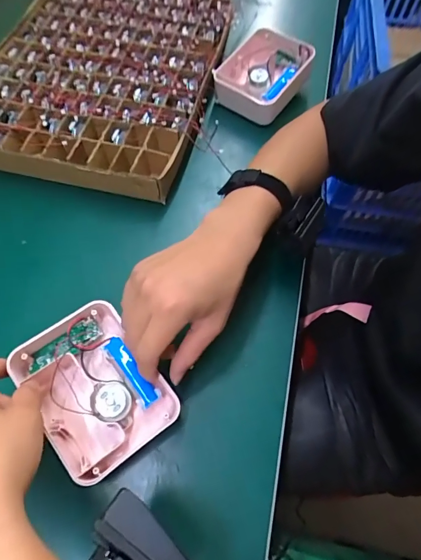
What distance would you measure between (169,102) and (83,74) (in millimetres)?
129

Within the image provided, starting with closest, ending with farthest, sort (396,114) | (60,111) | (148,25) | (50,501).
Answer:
(50,501) → (396,114) → (60,111) → (148,25)

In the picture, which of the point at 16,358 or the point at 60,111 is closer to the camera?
the point at 16,358

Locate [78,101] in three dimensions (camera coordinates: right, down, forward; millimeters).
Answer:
(-170, -230, 485)

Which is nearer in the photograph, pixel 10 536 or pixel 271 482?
pixel 10 536

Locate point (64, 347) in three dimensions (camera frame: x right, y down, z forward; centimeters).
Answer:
(-13.3, 6.2, 34.4)

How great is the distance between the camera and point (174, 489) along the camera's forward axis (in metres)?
0.33

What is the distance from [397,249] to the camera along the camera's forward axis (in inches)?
32.45

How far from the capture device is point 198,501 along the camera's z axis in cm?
32.3

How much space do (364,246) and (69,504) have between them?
2.506 ft

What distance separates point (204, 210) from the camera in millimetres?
483

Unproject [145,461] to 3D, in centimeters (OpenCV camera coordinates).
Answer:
(-5.7, 15.9, 33.0)

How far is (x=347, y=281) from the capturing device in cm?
61.1

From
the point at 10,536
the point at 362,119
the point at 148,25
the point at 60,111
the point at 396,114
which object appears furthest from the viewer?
the point at 148,25

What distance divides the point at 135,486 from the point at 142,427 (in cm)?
4.7

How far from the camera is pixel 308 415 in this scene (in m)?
0.52

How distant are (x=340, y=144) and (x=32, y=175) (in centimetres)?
36.5

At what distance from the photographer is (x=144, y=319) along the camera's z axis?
0.936 feet

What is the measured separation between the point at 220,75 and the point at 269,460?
0.49 metres

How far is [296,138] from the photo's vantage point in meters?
0.42

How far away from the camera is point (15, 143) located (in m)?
0.44

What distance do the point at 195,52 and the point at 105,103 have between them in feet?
0.55

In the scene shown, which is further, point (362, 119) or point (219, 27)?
point (219, 27)
